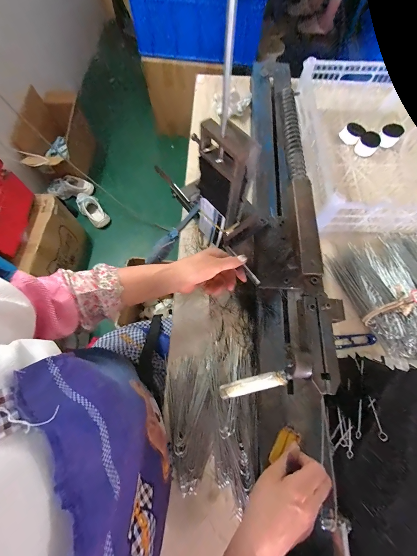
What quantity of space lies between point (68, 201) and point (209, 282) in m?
1.288

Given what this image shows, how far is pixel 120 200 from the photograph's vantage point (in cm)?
139.9

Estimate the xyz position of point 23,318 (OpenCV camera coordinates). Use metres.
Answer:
(-0.190, 0.041, 0.241)

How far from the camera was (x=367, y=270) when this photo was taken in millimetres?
471

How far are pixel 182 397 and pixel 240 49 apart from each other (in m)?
1.419

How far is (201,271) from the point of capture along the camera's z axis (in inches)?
14.54

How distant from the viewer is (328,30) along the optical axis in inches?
66.60

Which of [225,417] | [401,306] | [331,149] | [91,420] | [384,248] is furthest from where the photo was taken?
[331,149]

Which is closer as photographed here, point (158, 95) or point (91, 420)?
point (91, 420)

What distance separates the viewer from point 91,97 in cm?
118.5

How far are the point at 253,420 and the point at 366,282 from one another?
1.105 feet

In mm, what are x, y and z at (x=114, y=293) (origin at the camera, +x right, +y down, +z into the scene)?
(-138, 23, 346)

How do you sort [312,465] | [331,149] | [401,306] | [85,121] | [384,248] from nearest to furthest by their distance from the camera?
[312,465] < [401,306] < [384,248] < [331,149] < [85,121]

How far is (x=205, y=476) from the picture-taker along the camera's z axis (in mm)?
371

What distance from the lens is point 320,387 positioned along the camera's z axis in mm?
270

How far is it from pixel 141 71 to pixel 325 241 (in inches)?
51.47

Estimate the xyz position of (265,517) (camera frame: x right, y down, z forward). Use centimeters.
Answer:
(6.8, 28.6, 28.0)

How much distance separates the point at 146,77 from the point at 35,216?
2.888 feet

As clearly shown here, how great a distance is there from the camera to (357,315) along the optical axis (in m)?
0.456

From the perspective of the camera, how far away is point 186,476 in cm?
35.7

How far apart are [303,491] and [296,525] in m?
0.032

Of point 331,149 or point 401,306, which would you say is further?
point 331,149

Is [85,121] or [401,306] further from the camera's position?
[85,121]
